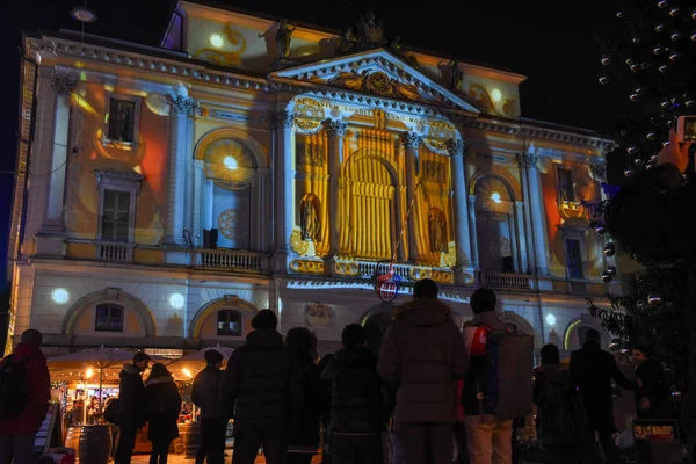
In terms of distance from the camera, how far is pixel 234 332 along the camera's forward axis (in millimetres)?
23578

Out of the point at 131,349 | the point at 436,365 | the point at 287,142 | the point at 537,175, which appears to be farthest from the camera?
the point at 537,175

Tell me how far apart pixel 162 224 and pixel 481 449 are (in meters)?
19.1

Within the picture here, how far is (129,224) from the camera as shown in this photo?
22.9 metres

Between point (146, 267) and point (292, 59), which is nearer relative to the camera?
point (146, 267)

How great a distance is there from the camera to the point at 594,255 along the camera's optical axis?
100 feet

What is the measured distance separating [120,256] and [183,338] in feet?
11.3

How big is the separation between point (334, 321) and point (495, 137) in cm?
1191

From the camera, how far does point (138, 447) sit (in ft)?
57.3

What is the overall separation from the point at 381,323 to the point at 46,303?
11760 mm

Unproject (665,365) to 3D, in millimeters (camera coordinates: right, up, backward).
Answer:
(4679, -1976, -9844)

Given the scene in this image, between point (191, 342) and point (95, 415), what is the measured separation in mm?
5606

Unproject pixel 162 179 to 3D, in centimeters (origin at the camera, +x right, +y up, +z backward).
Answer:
(-655, 187, -2364)

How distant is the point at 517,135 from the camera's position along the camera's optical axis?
30.5m

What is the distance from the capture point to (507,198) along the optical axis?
29953 mm

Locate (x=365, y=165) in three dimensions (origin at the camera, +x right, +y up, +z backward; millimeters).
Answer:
(727, 2698, -27000)

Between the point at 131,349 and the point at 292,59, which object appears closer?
the point at 131,349

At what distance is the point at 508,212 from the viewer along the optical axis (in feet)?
97.8

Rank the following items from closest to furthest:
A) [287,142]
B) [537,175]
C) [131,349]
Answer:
[131,349]
[287,142]
[537,175]

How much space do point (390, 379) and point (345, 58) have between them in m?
22.2

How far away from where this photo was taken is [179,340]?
22.2 meters

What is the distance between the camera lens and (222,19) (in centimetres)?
2664
